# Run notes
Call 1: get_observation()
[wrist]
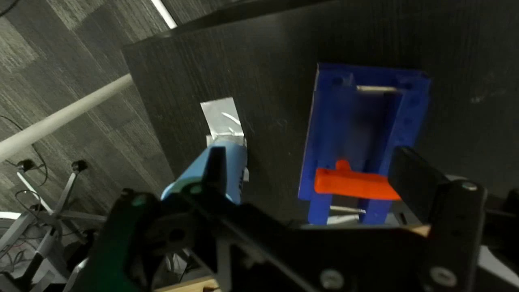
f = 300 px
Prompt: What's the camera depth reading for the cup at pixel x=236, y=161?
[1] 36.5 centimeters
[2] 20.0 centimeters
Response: [1] 36.5 centimeters

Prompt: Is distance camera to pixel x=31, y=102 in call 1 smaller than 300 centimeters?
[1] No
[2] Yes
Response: [2] Yes

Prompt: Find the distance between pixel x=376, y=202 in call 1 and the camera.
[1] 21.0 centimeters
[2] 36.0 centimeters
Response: [2] 36.0 centimeters

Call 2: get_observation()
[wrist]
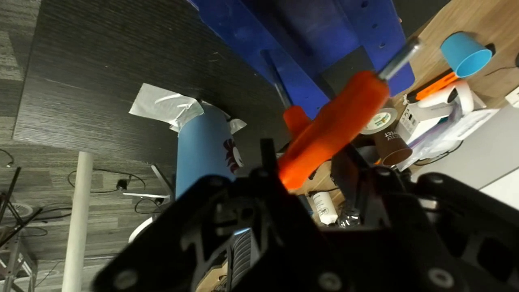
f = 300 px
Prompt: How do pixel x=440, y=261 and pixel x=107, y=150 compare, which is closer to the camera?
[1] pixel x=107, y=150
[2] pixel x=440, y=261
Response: [2] pixel x=440, y=261

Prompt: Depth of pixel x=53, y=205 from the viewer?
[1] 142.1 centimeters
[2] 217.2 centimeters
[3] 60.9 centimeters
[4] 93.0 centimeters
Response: [2] 217.2 centimeters

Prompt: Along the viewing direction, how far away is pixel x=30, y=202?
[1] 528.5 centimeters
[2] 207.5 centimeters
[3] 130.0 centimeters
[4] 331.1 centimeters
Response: [2] 207.5 centimeters

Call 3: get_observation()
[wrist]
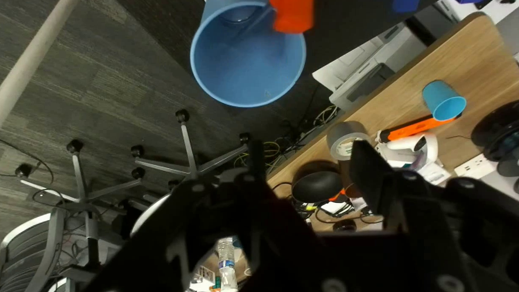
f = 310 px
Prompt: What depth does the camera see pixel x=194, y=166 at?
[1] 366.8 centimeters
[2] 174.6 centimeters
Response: [2] 174.6 centimeters

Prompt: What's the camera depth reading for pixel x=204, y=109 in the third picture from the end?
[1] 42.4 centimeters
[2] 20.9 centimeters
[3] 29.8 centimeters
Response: [1] 42.4 centimeters

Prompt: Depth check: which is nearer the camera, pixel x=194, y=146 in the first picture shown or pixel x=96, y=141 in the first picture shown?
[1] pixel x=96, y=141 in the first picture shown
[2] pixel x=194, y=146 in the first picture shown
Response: [2] pixel x=194, y=146 in the first picture shown

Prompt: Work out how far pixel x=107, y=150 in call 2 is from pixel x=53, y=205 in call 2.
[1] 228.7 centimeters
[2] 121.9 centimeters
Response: [1] 228.7 centimeters

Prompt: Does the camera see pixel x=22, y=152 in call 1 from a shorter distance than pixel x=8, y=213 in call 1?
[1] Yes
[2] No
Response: [2] No

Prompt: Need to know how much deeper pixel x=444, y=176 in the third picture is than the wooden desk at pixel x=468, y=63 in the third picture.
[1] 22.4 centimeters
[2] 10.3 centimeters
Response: [1] 22.4 centimeters

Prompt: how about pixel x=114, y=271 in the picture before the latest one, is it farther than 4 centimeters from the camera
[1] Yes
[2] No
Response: [1] Yes

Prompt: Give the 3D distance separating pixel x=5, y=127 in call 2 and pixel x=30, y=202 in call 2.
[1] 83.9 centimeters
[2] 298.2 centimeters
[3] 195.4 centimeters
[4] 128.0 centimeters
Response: [1] 83.9 centimeters

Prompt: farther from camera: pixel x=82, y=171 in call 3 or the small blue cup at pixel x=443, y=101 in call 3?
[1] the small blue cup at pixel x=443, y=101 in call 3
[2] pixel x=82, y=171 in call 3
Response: [2] pixel x=82, y=171 in call 3

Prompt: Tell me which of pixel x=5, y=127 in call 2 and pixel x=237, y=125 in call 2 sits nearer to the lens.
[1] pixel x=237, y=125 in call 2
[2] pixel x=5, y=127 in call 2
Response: [1] pixel x=237, y=125 in call 2

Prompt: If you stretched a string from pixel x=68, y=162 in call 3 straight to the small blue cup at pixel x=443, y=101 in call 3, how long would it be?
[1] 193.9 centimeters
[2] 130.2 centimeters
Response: [1] 193.9 centimeters

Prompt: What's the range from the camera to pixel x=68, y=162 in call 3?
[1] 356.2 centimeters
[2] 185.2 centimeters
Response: [2] 185.2 centimeters

